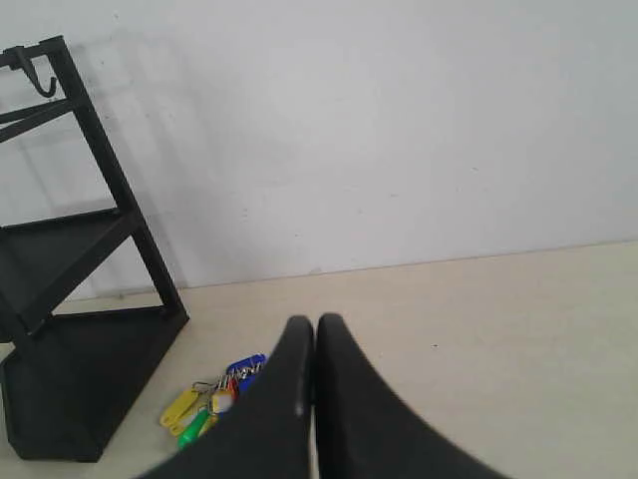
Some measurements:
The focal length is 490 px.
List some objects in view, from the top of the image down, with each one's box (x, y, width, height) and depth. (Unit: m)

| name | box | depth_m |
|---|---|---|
| black metal shelf rack | [0, 36, 188, 425] | 0.608 |
| colorful key bunch | [160, 354, 106, 94] | 0.523 |

